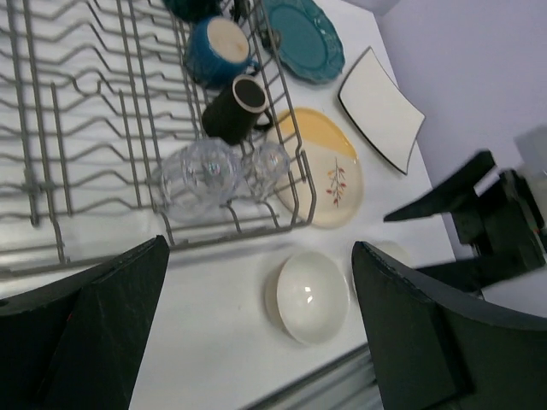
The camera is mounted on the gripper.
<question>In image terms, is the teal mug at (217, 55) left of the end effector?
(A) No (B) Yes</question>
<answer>(B) Yes</answer>
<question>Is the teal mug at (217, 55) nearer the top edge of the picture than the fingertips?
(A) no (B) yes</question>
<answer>(B) yes</answer>
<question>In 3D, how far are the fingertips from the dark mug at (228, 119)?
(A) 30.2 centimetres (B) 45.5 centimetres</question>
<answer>(A) 30.2 centimetres</answer>
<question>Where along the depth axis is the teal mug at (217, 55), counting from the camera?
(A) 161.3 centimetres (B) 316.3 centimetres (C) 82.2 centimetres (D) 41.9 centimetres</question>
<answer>(D) 41.9 centimetres</answer>
